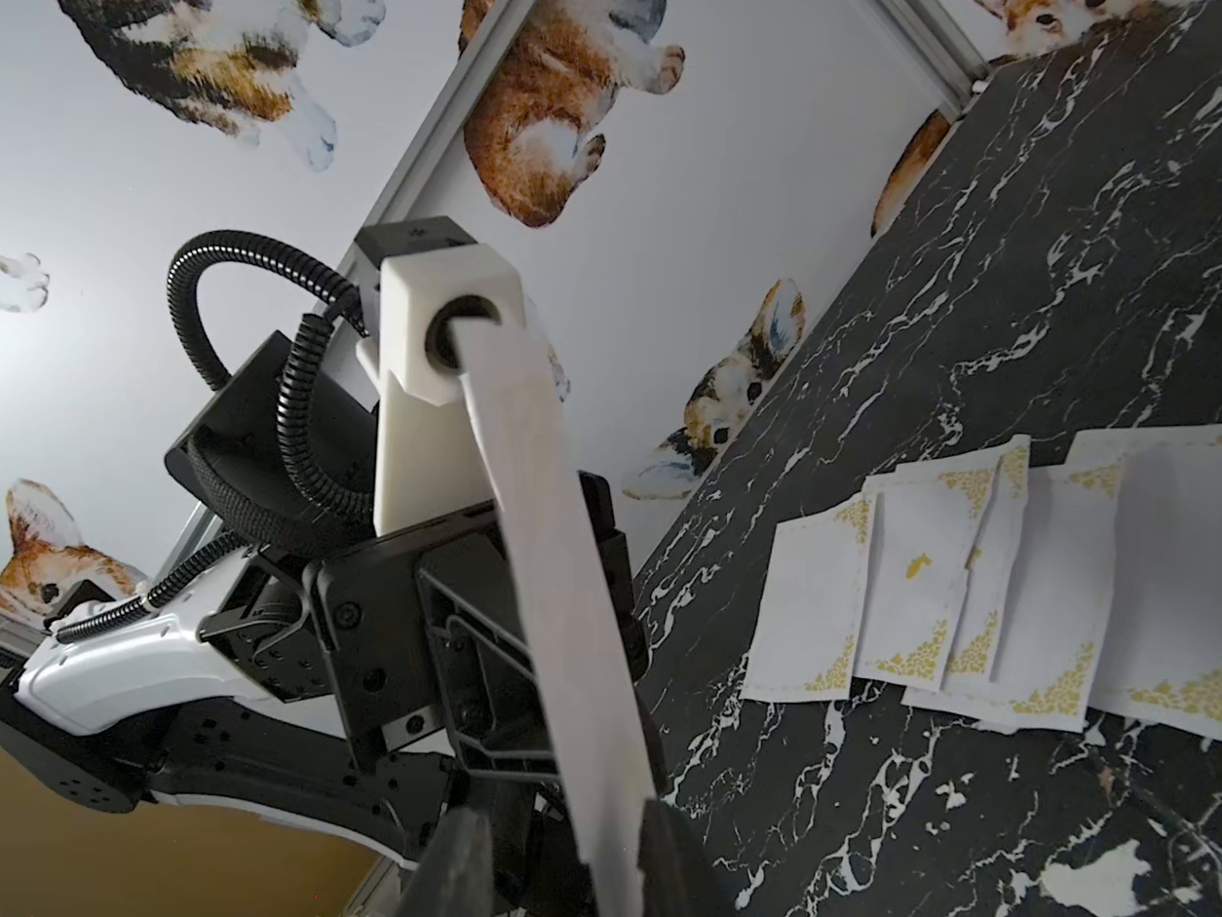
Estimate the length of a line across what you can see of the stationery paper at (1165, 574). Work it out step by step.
Actual span ≈ 14.1 cm
Opposite edges: (1134, 716), (1199, 426)
Span in pixels = √((1199 − 1134)² + (716 − 426)²) = 297 px
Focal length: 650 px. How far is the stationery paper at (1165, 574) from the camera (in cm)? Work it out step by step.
Depth = focal length × actual span / span in pixels = 650 × 14.1 / 297 = 30.9 cm
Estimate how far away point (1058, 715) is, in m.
0.29
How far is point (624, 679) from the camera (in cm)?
10.9
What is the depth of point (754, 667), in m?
0.50
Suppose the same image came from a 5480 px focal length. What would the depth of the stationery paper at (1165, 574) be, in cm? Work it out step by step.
Depth = focal length × actual span / span in pixels = 5480 × 14.1 / 297 = 260.2 cm
